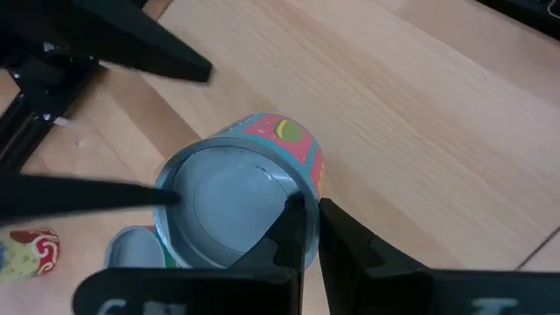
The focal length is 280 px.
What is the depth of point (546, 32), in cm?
24.5
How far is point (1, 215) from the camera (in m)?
0.068
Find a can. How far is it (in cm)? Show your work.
Location: (30, 246)
Edge pixels: (27, 229), (31, 276)
Span in the image = √((31 - 27)² + (276 - 229)²) = 47 px
True span ≈ 5.8 cm
Depth = focal length × true span / span in the image = 280 × 5.8 / 47 = 34.6 cm
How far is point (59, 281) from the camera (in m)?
0.365
